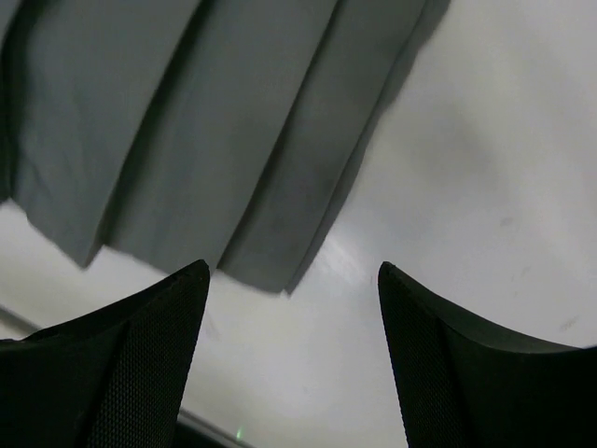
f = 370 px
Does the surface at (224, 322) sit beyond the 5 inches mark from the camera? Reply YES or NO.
YES

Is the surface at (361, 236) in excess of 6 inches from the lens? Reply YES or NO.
YES

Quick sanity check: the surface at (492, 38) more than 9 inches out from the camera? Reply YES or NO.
NO

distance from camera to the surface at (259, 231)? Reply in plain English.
From the lens, the surface at (259, 231) is about 9.2 inches away.

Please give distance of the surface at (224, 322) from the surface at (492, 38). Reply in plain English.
The actual distance between the surface at (224, 322) and the surface at (492, 38) is close to 10.2 inches.

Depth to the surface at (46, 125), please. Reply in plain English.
The range from the camera to the surface at (46, 125) is 8.0 inches.

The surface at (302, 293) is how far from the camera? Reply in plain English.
The depth at the surface at (302, 293) is 10.8 inches.

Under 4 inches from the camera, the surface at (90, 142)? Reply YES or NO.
NO

